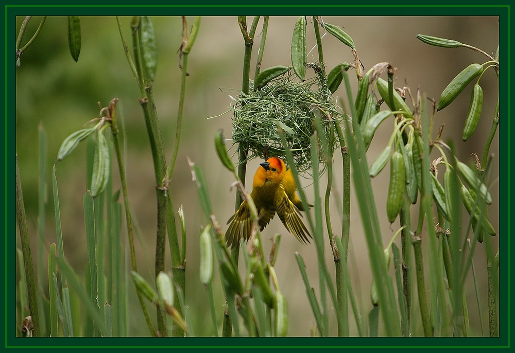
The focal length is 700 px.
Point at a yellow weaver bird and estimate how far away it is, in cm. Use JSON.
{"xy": [270, 203], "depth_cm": 93.2}
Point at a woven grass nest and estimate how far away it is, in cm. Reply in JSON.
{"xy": [286, 119], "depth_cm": 79.7}
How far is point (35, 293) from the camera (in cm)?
63.7
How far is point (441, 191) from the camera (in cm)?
60.0
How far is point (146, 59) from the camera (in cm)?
55.6
